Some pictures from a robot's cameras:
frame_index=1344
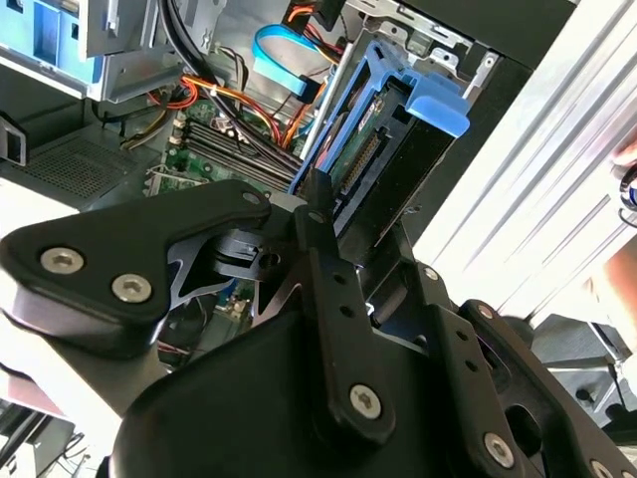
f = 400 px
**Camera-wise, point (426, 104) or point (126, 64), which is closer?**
Point (426, 104).

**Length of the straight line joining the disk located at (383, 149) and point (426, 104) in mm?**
20mm.

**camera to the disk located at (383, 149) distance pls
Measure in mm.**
124mm.

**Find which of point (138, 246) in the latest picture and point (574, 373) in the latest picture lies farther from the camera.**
Point (574, 373) in the latest picture.

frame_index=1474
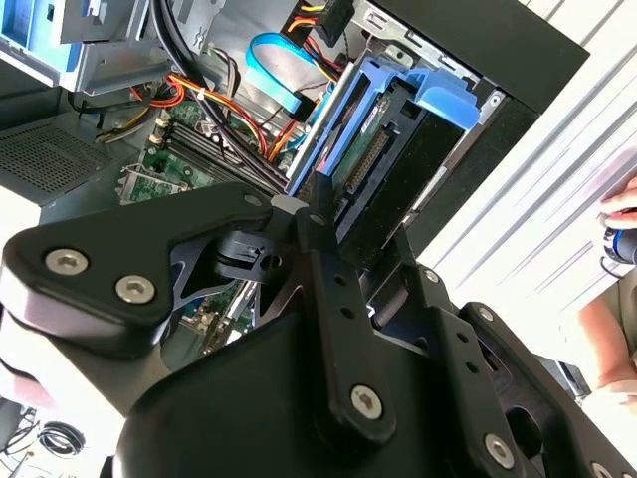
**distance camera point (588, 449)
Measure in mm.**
81mm.

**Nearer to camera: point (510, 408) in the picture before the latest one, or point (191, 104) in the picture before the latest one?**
Point (510, 408) in the picture before the latest one.

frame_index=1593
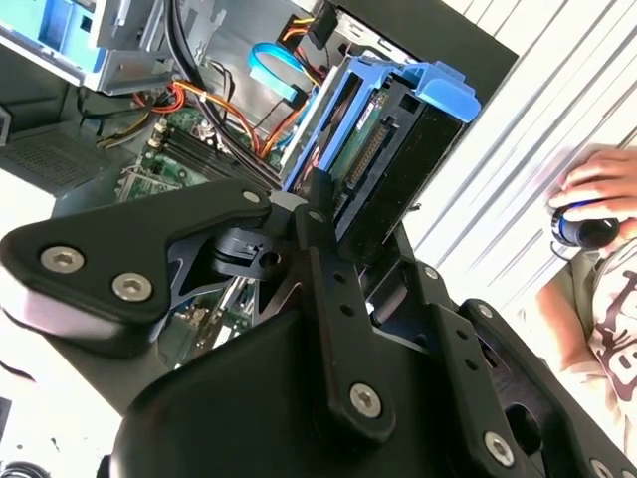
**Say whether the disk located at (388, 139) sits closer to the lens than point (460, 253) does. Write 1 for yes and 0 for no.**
1

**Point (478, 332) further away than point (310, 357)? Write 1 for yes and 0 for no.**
1

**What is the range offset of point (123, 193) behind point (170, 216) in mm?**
370mm.

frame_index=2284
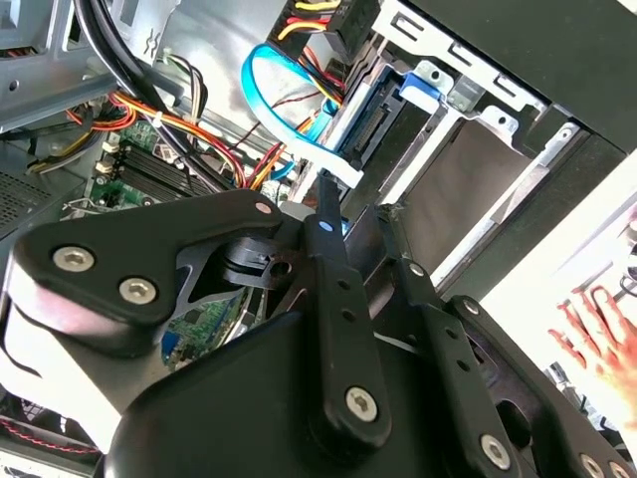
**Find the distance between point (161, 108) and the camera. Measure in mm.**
238mm.

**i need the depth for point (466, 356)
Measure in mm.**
86mm.

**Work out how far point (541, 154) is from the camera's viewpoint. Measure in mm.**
167mm.

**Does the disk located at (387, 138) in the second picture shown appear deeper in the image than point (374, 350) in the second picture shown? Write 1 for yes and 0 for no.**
1

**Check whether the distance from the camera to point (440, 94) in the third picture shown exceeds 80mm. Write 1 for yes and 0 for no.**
1

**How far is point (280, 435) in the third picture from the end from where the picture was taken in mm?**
61mm.

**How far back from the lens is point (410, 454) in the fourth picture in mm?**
66mm.

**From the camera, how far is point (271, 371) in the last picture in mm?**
70mm.

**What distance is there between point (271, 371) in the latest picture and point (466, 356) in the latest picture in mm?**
44mm.

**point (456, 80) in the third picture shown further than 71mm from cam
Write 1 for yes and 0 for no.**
1

